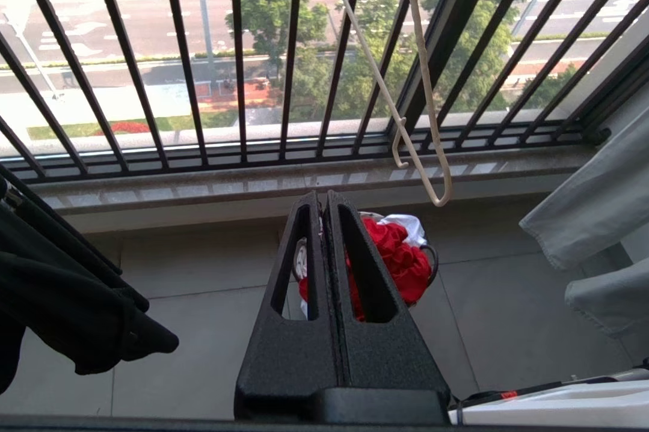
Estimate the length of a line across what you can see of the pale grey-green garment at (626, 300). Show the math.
Real span: about 13.8 cm
Edges: (616, 271), (636, 330)
Apparent span = sqrt((636 - 616)^2 + (330 - 271)^2) = 62 px
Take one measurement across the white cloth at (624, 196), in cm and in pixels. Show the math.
Real span: about 18.6 cm
Edges: (594, 156), (645, 222)
Apparent span = sqrt((645 - 594)^2 + (222 - 156)^2) = 83 px
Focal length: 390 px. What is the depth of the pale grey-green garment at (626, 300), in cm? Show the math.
Distance = focal length * real span / apparent span = 390 * 13.8 / 62 = 86.8 cm
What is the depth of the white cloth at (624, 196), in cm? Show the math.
Distance = focal length * real span / apparent span = 390 * 18.6 / 83 = 87.4 cm
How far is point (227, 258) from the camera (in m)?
1.51
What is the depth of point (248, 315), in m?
1.42
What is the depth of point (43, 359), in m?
1.30
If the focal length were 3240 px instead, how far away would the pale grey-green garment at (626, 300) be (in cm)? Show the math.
Distance = focal length * real span / apparent span = 3240 * 13.8 / 62 = 721.2 cm
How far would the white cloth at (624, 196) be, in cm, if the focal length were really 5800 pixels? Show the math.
Distance = focal length * real span / apparent span = 5800 * 18.6 / 83 = 1299.8 cm
